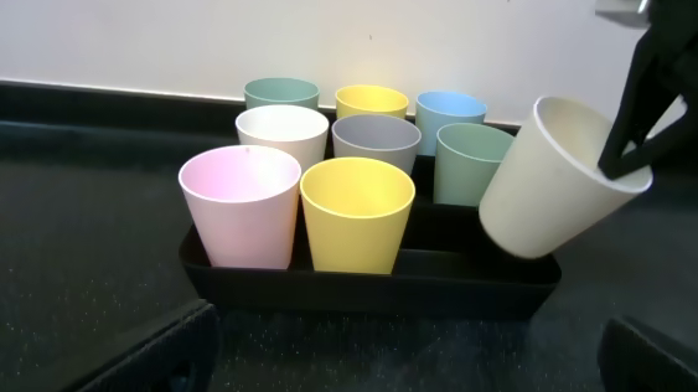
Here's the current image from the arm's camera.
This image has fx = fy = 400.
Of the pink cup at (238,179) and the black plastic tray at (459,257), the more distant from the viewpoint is the black plastic tray.
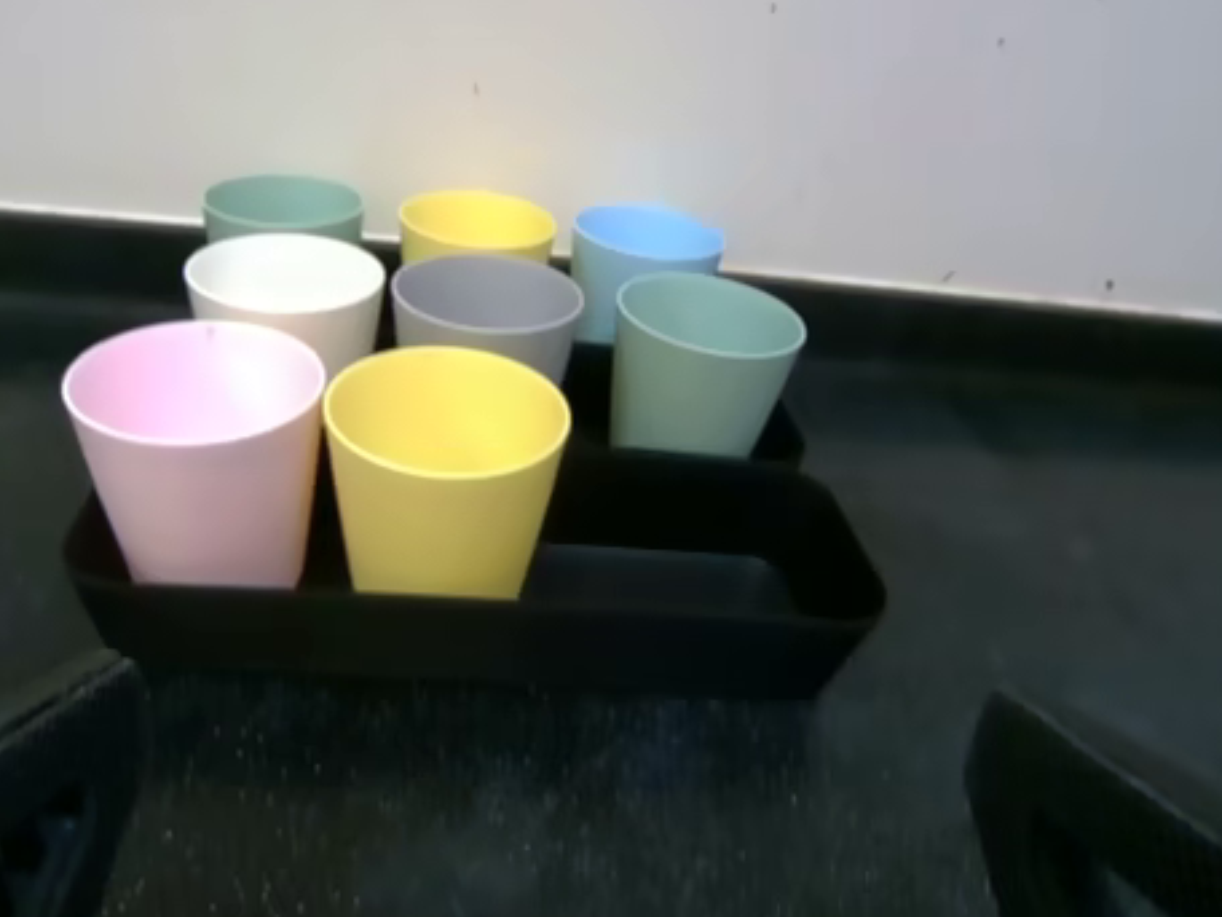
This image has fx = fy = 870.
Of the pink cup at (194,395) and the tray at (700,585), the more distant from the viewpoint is the tray.
